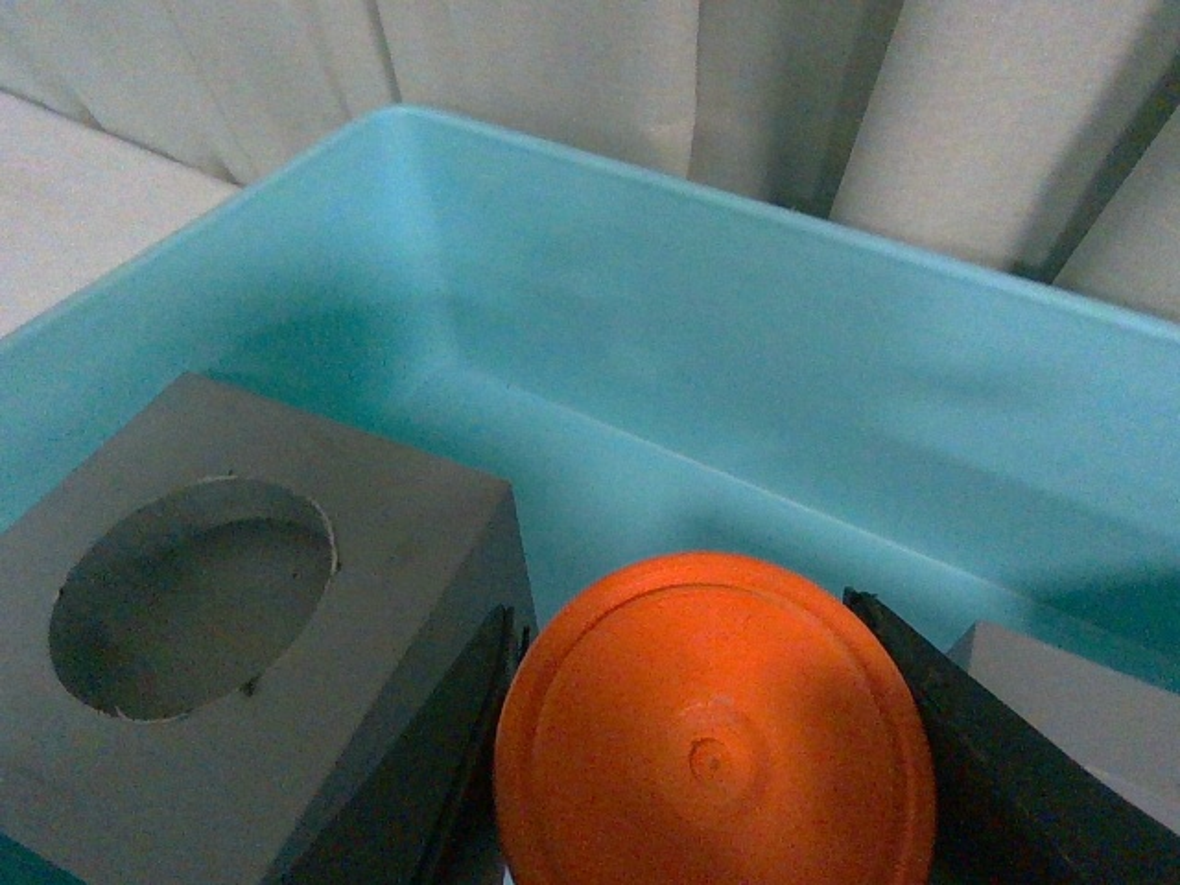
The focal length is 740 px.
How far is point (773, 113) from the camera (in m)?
0.221
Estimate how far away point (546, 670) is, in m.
0.081
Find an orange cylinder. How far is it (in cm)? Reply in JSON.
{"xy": [718, 732], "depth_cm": 7.8}
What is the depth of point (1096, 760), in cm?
12.0
